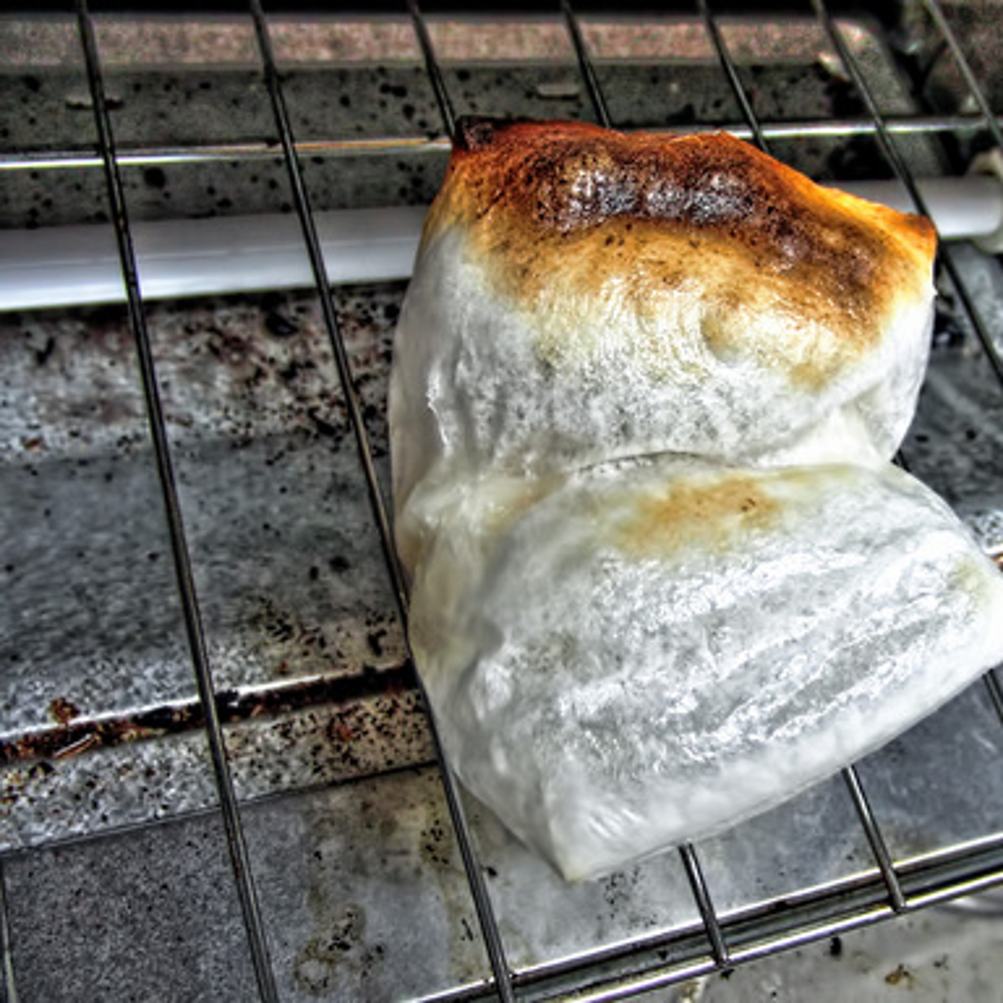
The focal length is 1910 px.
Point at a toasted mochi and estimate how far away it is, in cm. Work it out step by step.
Position in the image: (667, 484)
Opposite edges: (615, 134), (714, 829)
Size in the image = √((714 − 615)² + (829 − 134)²) = 702 px
Actual size ≈ 7.5 cm
Distance from the camera = focal length × actual size / size in the image = 1910 × 7.5 / 702 = 20.4 cm
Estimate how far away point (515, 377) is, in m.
0.204
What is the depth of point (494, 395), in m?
0.206
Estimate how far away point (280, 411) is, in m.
0.264
